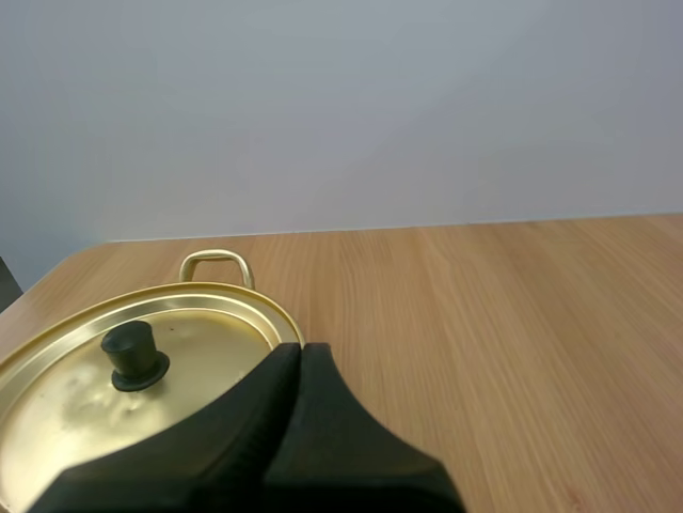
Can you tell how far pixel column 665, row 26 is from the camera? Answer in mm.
389 mm
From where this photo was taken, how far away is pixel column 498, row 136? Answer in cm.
44.3 cm
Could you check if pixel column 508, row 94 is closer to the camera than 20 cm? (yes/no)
No
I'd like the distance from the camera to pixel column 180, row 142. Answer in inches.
17.6 in
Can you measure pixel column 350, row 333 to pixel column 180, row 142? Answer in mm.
284 mm
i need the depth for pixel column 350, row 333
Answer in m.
0.337 m
